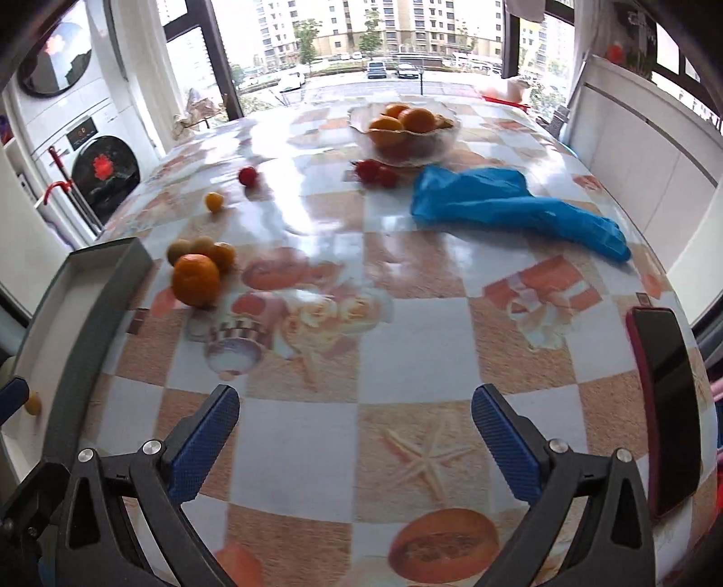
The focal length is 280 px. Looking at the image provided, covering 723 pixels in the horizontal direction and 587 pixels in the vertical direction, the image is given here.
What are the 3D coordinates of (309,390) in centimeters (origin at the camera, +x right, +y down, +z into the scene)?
(-2.4, 4.3, 14.3)

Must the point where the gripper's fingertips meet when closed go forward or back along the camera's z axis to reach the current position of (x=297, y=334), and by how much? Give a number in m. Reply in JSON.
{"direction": "forward", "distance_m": 0.034}

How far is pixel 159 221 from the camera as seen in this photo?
0.904 ft

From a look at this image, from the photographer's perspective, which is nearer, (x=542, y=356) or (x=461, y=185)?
(x=542, y=356)

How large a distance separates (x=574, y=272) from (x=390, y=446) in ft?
0.60

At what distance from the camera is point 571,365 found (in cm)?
12.8

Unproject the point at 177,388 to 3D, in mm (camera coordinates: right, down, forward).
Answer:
(-115, 52, 150)

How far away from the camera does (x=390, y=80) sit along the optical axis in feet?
8.61

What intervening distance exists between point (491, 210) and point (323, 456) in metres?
0.20

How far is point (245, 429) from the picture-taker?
0.13 metres

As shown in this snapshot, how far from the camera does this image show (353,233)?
0.680 ft

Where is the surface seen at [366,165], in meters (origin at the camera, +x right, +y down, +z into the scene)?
(0.012, -0.136, 0.239)

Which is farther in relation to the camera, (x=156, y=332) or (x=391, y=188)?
(x=391, y=188)

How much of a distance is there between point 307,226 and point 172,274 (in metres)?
0.11

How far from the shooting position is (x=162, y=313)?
18.7 cm

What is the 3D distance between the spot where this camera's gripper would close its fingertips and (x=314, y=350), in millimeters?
38

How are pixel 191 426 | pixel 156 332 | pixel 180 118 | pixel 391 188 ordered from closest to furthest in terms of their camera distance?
1. pixel 191 426
2. pixel 156 332
3. pixel 391 188
4. pixel 180 118

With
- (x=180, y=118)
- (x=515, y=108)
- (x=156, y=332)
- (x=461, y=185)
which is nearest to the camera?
(x=156, y=332)

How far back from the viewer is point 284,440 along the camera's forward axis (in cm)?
12.8

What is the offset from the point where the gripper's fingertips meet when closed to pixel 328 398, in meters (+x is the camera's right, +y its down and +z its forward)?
(-0.014, 0.010, 0.010)

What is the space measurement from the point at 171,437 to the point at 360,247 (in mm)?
167

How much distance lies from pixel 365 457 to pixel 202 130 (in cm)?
177.6

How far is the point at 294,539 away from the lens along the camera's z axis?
0.10 m

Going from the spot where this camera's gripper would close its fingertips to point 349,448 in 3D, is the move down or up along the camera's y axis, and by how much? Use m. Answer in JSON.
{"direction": "down", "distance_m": 0.031}

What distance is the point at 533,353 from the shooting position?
0.14m

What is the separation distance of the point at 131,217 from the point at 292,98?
326.3cm
